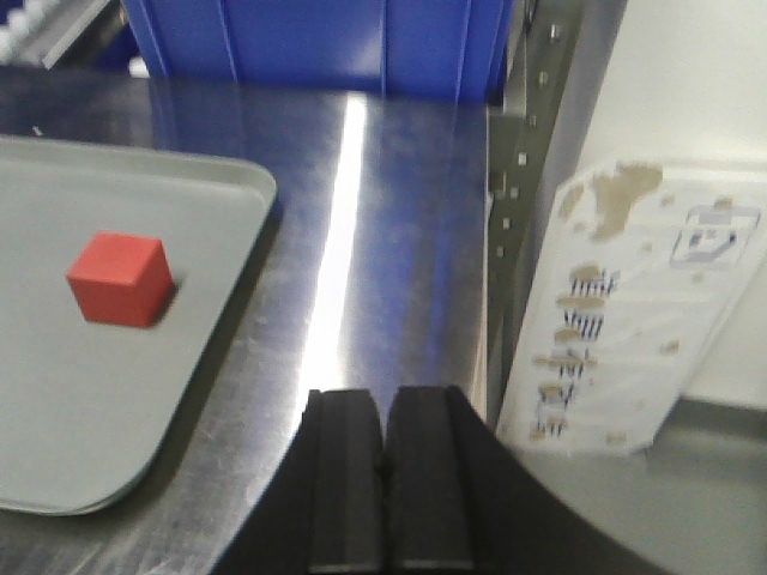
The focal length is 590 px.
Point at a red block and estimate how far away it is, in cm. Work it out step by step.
Position in the image: (121, 282)
Endpoints: (68, 272), (172, 285)
Apparent span = sqrt((172 - 68)^2 + (285 - 272)^2) = 105 px
Physical span: about 5.1 cm
Distance = focal length * physical span / apparent span = 590 * 5.1 / 105 = 28.7 cm
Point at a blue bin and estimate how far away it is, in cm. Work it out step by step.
Position in the image: (433, 48)
Endpoints: (140, 50), (503, 50)
Apparent span = 503 - 140 = 363 px
Physical span: about 30.2 cm
Distance = focal length * physical span / apparent span = 590 * 30.2 / 363 = 49.1 cm
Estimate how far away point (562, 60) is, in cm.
60.8
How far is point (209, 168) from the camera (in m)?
0.39
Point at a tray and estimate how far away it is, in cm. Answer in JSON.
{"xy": [91, 392], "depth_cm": 27.8}
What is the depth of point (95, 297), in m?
0.29
